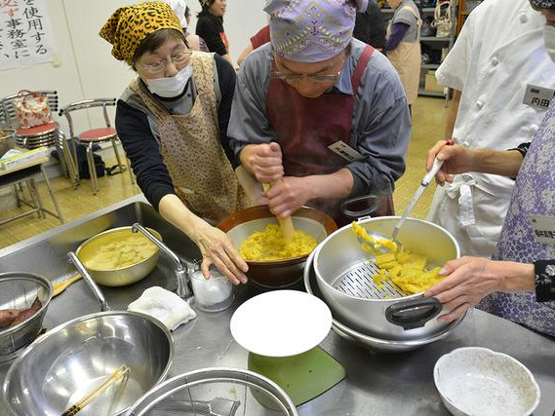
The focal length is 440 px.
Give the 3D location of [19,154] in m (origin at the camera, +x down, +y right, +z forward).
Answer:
(-0.42, -2.02, 3.49)

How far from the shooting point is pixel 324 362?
102 cm

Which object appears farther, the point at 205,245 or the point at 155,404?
the point at 205,245

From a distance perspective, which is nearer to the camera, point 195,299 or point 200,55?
point 195,299

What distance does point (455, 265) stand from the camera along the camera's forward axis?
3.20 feet

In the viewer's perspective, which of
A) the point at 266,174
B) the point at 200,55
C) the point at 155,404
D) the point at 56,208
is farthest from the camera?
the point at 56,208

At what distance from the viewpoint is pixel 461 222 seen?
1.94 meters

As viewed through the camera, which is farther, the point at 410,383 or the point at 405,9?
the point at 405,9

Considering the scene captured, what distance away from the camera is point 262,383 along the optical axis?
886 millimetres

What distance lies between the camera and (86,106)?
4494 mm

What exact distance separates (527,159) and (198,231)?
3.20ft

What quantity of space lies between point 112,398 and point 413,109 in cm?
611

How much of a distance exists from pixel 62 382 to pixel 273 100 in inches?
40.4

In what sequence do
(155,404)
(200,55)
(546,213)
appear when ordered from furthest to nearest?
(200,55), (546,213), (155,404)

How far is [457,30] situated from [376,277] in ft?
21.3

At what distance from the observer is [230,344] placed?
1165mm

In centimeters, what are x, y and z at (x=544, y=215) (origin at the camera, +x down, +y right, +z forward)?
(2, 69, 115)

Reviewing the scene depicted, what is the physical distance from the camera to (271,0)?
1.20 metres

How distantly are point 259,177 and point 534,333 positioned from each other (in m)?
0.85

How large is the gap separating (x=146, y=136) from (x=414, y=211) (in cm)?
246

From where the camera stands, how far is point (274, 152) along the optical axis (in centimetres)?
136

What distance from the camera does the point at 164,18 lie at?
1442mm

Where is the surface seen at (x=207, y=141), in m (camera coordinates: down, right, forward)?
(-0.26, -0.28, 1.76)
